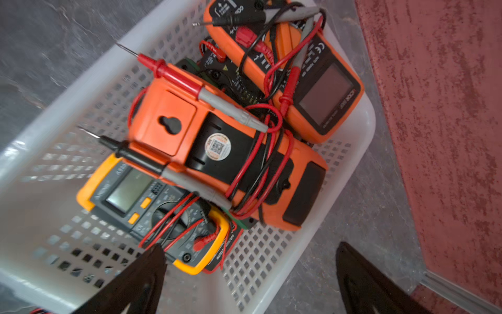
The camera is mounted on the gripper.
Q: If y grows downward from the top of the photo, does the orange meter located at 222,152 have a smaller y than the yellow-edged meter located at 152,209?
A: Yes
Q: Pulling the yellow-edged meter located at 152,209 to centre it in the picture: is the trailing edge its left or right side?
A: Left
